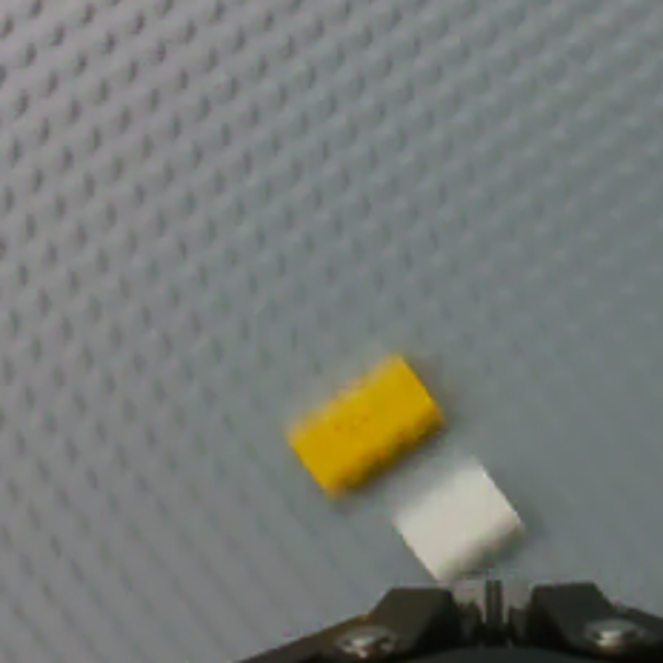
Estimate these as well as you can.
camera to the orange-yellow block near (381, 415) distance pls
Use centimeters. The camera is separated from the orange-yellow block near (381, 415) by 30.6 cm.
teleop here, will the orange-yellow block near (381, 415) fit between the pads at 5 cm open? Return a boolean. True
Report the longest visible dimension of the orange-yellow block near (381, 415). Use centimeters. The maximum extent of the orange-yellow block near (381, 415) is roughly 3.3 cm.
